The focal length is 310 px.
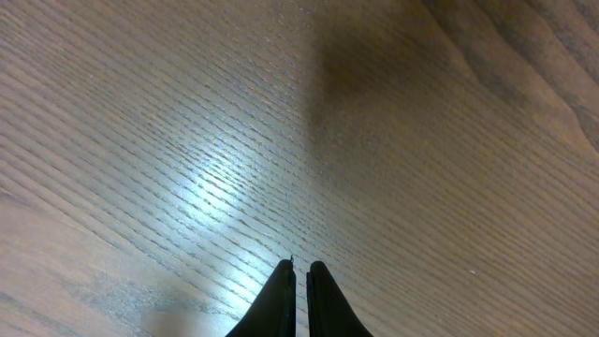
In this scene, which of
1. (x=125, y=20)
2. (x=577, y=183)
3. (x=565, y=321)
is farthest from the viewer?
(x=565, y=321)

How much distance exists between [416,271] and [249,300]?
3.92 inches

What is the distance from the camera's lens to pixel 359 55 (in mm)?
143

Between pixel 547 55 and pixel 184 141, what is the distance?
18.1cm

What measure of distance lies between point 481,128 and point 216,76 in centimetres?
13.4

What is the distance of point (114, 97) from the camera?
0.149 metres

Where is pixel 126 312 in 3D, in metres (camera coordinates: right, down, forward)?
(-0.108, 0.088, 0.185)

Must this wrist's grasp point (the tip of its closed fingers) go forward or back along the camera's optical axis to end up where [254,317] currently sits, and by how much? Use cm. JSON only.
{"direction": "back", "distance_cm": 3.5}

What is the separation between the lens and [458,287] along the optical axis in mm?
178

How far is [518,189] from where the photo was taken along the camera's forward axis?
0.161 metres

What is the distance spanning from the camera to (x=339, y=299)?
0.224ft

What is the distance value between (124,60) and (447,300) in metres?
0.220

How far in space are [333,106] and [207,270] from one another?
0.117 m

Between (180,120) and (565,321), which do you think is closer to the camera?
(180,120)

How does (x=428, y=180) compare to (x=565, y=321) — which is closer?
(x=428, y=180)

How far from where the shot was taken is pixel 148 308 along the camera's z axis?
0.604ft

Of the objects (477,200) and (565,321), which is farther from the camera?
(565,321)

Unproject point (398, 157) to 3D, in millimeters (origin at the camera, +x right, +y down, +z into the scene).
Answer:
(49, -6, 156)

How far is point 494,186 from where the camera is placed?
161mm

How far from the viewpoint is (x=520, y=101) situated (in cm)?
14.8

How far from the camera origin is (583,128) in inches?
5.97

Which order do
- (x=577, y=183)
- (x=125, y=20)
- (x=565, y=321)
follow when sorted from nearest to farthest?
1. (x=125, y=20)
2. (x=577, y=183)
3. (x=565, y=321)

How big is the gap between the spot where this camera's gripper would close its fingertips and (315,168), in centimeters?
7.2

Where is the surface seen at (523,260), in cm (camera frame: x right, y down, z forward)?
(12.7, 5.3, 17.3)

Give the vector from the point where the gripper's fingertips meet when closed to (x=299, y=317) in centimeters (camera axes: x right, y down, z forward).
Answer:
(0.0, 5.7, 9.0)

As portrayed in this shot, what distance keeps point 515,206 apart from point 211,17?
0.183 meters

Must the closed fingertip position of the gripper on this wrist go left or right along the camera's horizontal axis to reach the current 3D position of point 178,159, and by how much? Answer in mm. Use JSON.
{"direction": "left", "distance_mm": 63}
